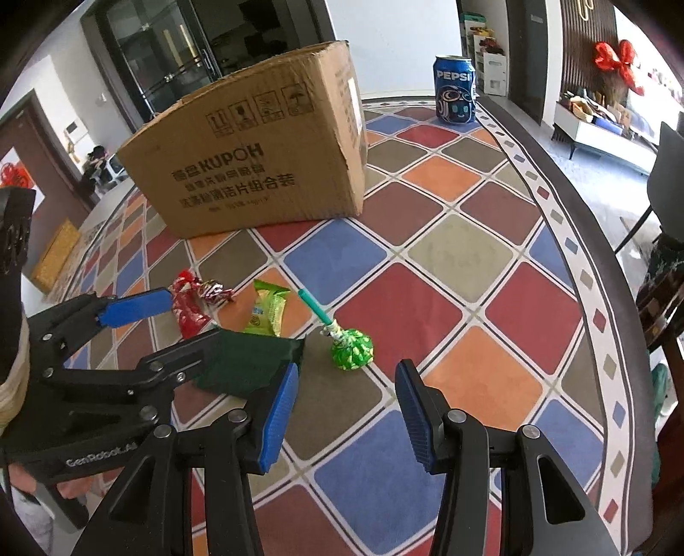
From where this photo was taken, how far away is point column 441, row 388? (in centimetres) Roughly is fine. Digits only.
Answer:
14
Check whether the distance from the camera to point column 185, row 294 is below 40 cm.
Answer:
Yes.
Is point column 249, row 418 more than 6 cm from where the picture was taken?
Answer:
Yes.
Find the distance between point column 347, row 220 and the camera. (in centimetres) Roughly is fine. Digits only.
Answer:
23
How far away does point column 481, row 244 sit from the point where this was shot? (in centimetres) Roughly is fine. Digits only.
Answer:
19
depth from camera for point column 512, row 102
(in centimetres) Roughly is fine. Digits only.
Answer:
201
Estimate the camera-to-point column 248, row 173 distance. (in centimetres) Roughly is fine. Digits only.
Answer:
19
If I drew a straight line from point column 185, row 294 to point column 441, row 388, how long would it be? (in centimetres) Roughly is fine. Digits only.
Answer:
22
